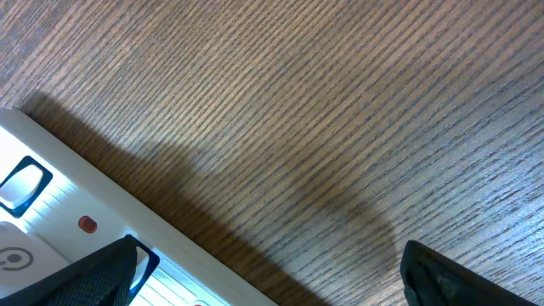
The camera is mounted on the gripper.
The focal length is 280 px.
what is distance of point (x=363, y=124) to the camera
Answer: roughly 0.100 meters
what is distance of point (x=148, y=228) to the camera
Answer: roughly 0.108 meters
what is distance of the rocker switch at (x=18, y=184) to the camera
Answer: roughly 0.105 meters
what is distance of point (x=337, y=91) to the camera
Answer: roughly 0.101 meters
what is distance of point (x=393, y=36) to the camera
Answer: roughly 0.096 meters
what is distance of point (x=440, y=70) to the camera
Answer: roughly 0.094 meters
